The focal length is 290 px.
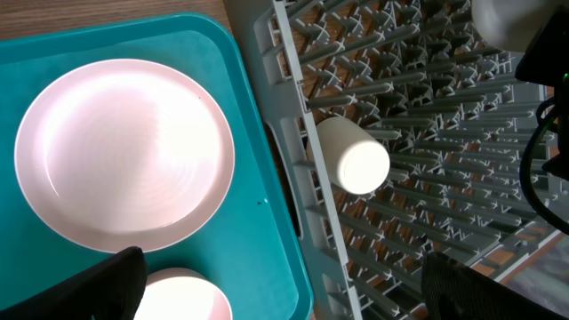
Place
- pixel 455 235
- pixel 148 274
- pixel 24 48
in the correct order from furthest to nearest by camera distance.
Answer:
pixel 455 235
pixel 148 274
pixel 24 48

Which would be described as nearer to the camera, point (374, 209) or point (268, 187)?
point (268, 187)

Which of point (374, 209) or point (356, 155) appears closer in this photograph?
point (356, 155)

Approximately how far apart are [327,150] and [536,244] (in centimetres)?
42.4

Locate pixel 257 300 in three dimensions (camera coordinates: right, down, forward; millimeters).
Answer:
(-36, 179, 369)

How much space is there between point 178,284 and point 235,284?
0.069 m

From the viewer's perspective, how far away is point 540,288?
81.7 centimetres

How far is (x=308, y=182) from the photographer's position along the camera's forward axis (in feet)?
1.036

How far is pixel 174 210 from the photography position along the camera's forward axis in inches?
12.20

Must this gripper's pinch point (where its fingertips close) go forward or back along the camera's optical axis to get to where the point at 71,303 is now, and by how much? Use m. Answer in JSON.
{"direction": "back", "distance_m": 0.032}

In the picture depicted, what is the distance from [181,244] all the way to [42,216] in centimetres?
12.9

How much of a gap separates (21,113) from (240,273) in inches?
10.74

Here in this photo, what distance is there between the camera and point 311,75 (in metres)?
0.367

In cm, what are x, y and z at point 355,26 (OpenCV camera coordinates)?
(8.5, -16.5, 35.2)

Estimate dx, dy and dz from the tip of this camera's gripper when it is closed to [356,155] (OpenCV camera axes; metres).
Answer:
(0.069, -0.039, 0.182)

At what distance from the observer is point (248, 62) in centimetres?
31.4

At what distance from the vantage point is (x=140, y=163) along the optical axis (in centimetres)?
29.2

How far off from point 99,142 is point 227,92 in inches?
5.40

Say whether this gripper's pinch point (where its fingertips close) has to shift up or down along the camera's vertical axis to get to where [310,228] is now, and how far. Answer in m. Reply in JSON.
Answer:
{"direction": "down", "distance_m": 0.044}

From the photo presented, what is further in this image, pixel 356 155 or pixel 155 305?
pixel 155 305

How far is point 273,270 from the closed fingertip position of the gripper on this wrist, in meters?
0.300

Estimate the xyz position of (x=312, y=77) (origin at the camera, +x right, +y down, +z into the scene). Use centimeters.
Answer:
(3.4, -10.6, 36.9)

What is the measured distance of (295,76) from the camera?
249 millimetres

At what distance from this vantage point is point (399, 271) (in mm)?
414

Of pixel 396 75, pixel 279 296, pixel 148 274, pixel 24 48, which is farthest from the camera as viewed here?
pixel 396 75

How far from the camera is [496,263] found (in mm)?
444

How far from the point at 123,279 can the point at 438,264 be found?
0.093 meters
